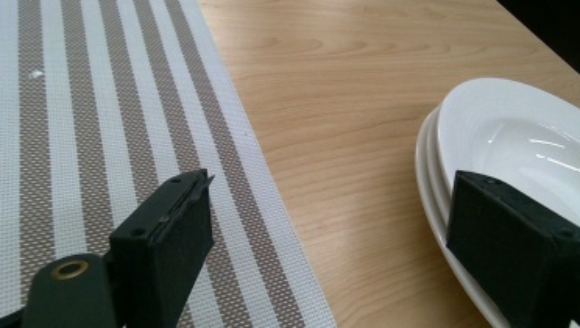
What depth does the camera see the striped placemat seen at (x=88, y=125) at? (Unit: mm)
I'd say 182 mm.
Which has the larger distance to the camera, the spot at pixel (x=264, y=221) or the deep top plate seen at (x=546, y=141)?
The deep top plate seen at (x=546, y=141) is farther.
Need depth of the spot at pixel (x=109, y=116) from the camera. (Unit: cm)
It's 18.9 cm away.
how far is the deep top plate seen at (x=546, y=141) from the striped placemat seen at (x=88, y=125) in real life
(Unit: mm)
Around 295 mm.
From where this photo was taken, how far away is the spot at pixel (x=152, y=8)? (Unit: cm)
The camera is 25.7 cm from the spot at pixel (x=152, y=8).
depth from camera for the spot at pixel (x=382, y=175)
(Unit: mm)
About 222 mm.
